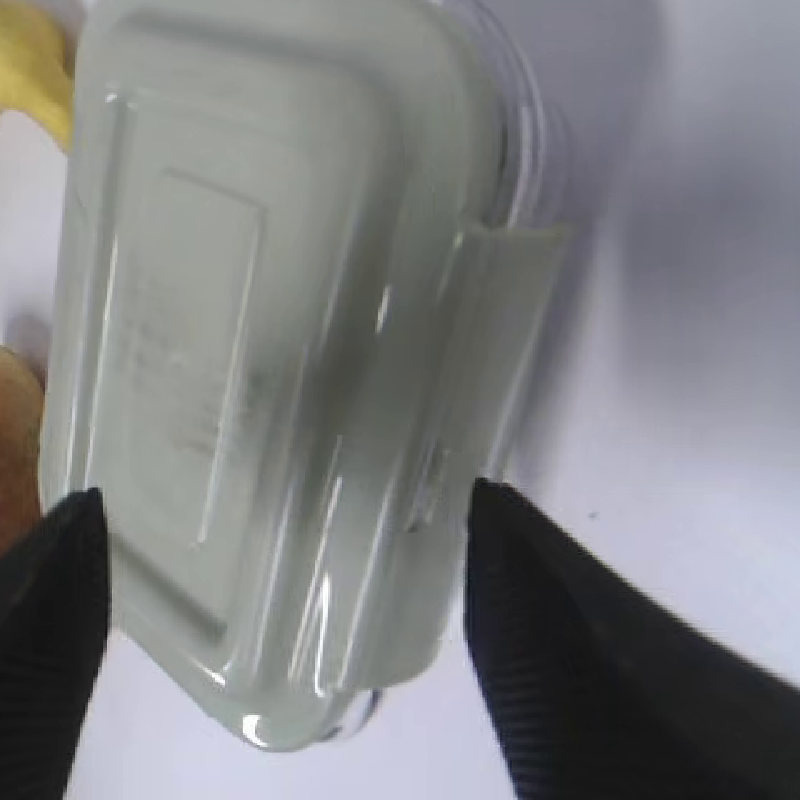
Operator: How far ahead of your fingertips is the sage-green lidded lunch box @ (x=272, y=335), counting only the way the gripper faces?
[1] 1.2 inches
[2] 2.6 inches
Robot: [1]
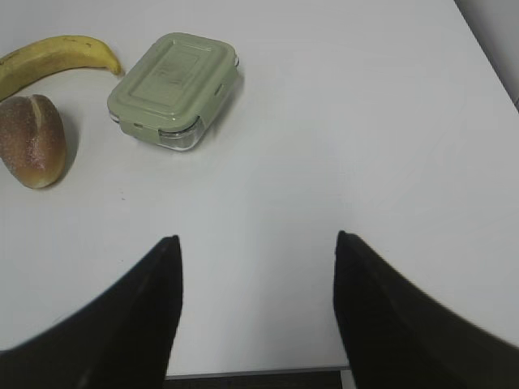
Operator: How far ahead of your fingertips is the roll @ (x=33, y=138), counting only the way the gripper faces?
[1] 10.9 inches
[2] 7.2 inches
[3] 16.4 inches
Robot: [1]
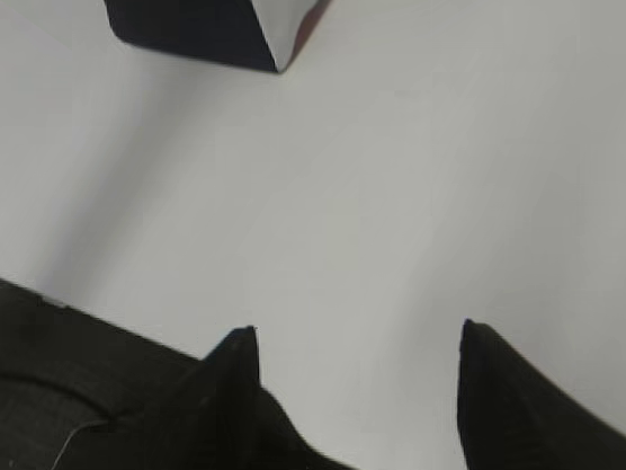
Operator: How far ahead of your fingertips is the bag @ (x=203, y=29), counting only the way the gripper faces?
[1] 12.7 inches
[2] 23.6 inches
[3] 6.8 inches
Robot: [1]
